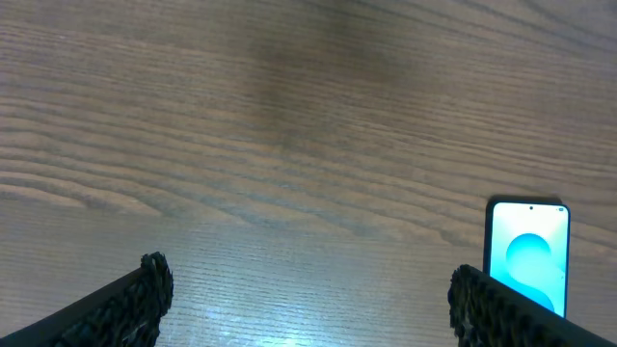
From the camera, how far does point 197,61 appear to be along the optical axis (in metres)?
0.264

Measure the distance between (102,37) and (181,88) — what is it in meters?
0.077

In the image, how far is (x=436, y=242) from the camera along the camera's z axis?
10.96 inches

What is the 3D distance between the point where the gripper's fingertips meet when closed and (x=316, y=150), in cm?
18.4

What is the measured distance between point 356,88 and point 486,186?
14.8cm

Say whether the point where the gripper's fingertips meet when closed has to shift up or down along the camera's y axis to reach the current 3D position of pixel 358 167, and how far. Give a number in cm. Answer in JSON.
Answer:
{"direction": "up", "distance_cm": 3.9}

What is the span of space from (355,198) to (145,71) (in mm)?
207

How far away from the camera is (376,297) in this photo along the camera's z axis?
27.3 centimetres

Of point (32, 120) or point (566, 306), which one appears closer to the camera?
point (32, 120)

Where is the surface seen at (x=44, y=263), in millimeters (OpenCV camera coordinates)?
(-215, 73, 251)

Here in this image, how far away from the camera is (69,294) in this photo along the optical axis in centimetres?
25.2

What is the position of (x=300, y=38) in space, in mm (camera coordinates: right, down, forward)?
(-9, -118, 272)

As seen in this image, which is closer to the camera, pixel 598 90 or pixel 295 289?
pixel 295 289

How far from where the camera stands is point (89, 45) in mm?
257

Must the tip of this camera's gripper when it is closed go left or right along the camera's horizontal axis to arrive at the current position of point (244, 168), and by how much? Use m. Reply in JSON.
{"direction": "left", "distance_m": 0.055}

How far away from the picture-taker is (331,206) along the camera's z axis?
0.271 m

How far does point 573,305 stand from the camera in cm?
28.8

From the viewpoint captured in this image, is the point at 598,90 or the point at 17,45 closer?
the point at 17,45

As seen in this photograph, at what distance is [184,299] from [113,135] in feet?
0.486

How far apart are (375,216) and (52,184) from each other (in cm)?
26.9

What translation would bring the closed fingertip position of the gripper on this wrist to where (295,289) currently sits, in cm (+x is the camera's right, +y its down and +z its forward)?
(-1.2, 6.5, 17.2)

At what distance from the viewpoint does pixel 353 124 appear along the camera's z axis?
0.274 m

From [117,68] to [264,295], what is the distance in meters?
0.226

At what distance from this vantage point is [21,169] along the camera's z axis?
0.251 m

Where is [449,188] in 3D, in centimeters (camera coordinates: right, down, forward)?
(12.5, 1.3, 28.1)
